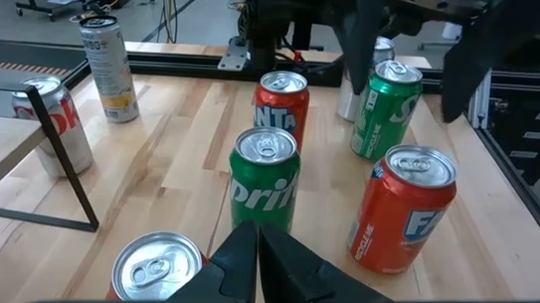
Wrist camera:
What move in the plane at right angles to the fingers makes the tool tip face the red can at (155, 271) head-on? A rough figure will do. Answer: 5 cm to the left and 6 cm down
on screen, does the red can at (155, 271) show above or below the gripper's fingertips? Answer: below
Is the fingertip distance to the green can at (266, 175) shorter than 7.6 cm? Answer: no
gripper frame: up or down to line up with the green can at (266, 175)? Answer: down
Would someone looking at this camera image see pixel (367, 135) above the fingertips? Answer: yes
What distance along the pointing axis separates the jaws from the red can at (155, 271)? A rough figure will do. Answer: 7 cm
